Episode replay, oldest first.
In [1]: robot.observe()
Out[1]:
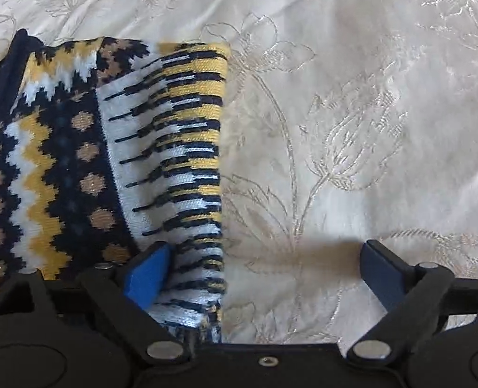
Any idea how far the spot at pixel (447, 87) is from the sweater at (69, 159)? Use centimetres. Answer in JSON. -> {"answer_cm": 20.0}
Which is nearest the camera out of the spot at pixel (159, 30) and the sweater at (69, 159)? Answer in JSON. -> {"answer": "sweater at (69, 159)"}
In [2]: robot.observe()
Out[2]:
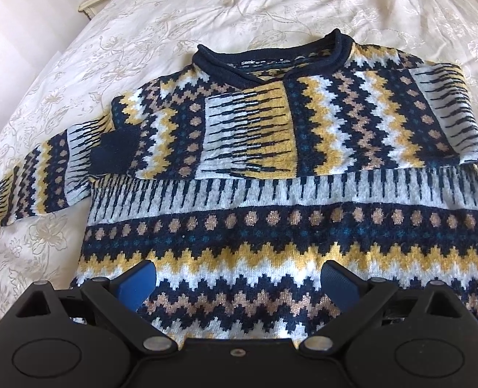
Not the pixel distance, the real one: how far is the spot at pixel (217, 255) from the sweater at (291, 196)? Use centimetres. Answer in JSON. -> {"answer_cm": 7.7}
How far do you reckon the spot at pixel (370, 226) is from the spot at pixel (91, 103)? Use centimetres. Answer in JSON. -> {"answer_cm": 42.2}
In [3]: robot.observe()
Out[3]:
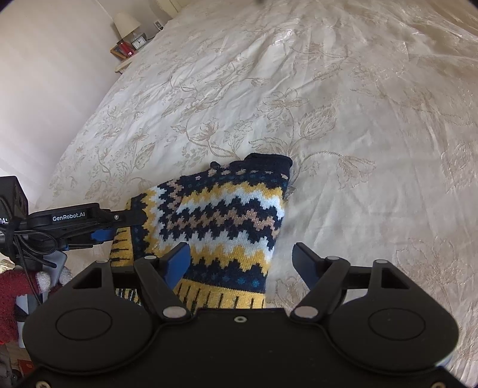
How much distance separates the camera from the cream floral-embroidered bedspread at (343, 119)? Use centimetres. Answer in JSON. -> {"answer_cm": 25.2}
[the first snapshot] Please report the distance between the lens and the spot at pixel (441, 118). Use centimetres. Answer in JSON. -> {"answer_cm": 14.6}
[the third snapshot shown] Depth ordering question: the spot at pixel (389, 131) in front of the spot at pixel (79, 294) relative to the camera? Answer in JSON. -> {"answer": false}
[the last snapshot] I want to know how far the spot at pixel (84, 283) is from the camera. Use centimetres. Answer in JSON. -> {"answer_cm": 6.6}
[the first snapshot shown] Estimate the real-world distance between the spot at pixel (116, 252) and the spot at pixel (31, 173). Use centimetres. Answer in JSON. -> {"answer_cm": 7.3}
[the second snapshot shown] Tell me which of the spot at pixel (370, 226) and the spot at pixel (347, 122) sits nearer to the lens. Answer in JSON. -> {"answer": "spot at pixel (370, 226)"}
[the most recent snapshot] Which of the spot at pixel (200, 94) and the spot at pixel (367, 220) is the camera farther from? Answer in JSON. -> {"answer": "spot at pixel (200, 94)"}
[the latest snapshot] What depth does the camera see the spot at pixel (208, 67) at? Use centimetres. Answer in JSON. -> {"answer_cm": 49.3}
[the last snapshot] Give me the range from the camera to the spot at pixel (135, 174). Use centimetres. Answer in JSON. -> {"answer_cm": 39.7}
